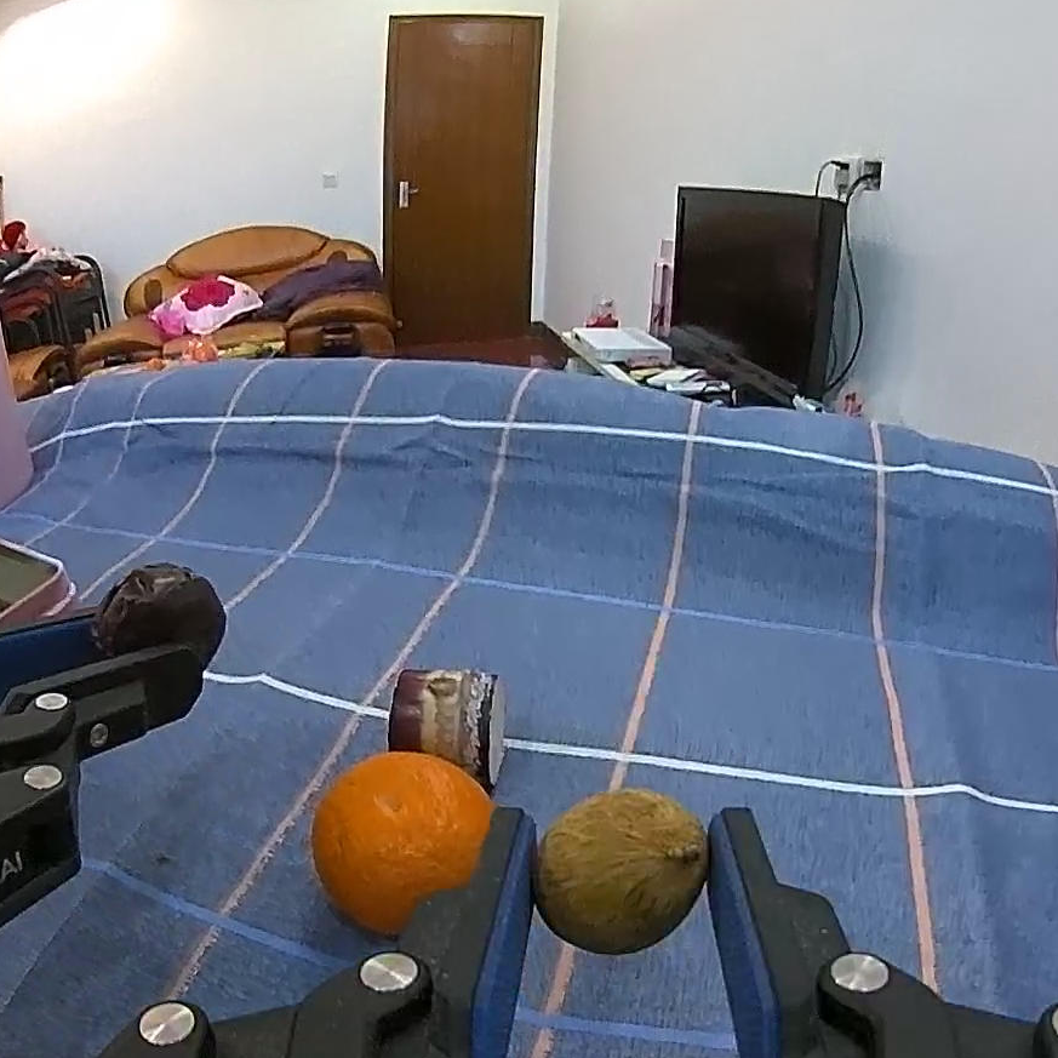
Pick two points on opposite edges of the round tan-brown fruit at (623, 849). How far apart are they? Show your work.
Physical size: about 2.7 cm
Endpoints: (613, 955), (630, 788)
Size in the image = sqrt((630 - 613)^2 + (955 - 788)^2) = 168 px
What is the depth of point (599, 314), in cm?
232.2
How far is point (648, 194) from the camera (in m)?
2.46
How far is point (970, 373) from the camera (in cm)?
119.3
